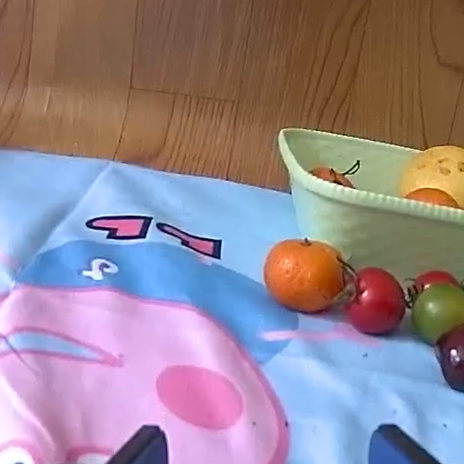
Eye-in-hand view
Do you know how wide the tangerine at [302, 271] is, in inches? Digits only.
1.5
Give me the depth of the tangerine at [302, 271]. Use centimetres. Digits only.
27.7
